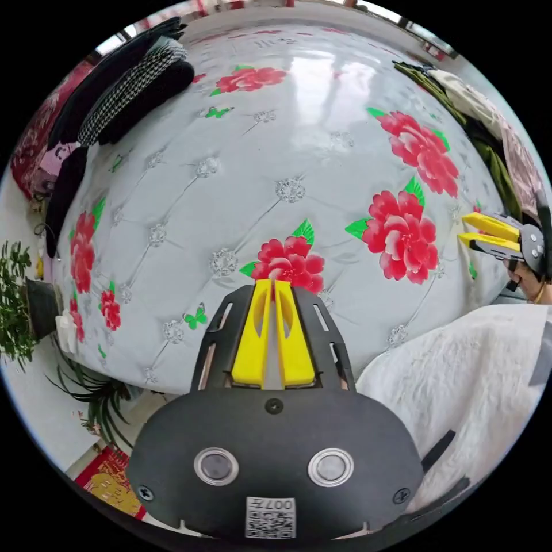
<question>Roughly how far is the spot at pixel 194,200 from the spot at pixel 283,152 in the actual scene (centimetres)?</question>
<answer>About 15.1 centimetres.</answer>
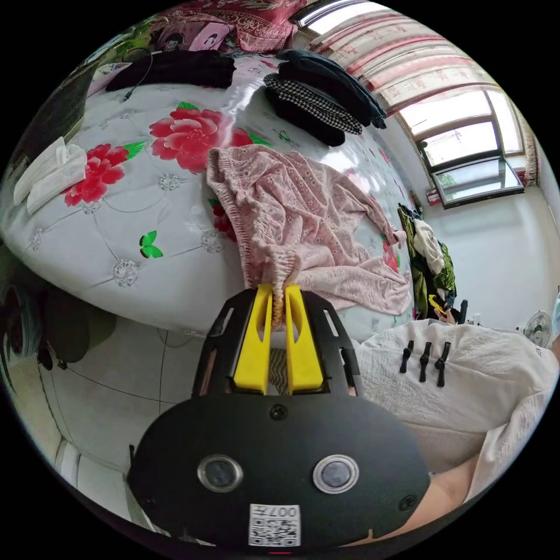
<question>Roughly how far is the spot at pixel 183,352 from the spot at pixel 226,220 in the actual scene (centimetres)?</question>
<answer>About 94.6 centimetres.</answer>
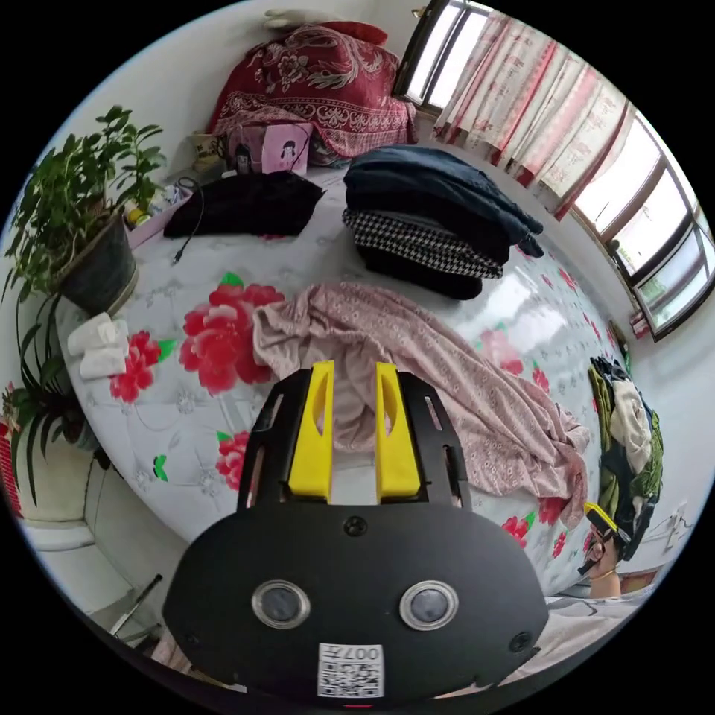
<question>Roughly how far is the spot at pixel 257,239 from the spot at pixel 297,229 in the actual scene (centimetres)?</question>
<answer>About 10.3 centimetres.</answer>
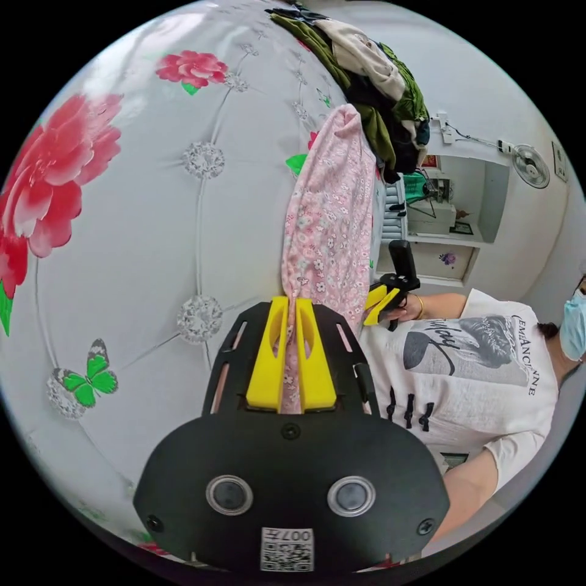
<question>Roughly how far is the spot at pixel 155,323 from the spot at pixel 234,256 in the actual scene (centimetres)?</question>
<answer>About 6.1 centimetres.</answer>
